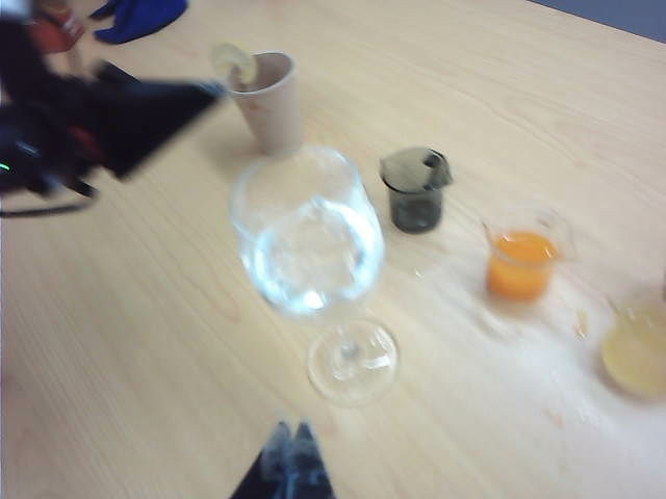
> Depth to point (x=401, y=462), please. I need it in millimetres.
330 mm
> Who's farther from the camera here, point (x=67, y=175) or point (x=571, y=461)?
Point (x=571, y=461)
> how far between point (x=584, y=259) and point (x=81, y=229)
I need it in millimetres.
510 mm
